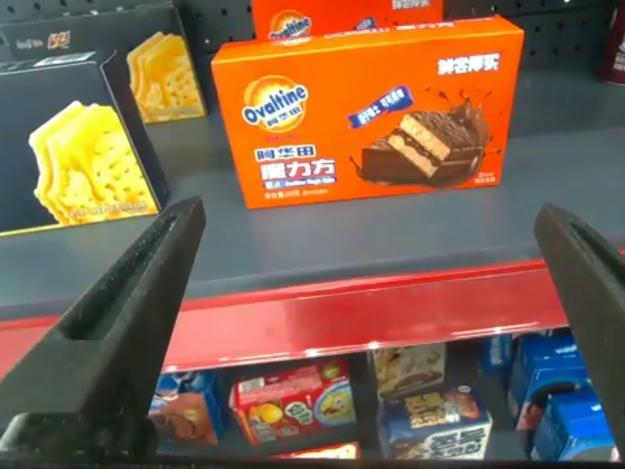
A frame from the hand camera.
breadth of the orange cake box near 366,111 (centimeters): 9.8
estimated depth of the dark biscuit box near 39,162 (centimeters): 25.9
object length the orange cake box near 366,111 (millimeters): 167
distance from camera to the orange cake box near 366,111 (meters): 0.249
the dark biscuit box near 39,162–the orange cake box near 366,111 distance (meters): 0.201
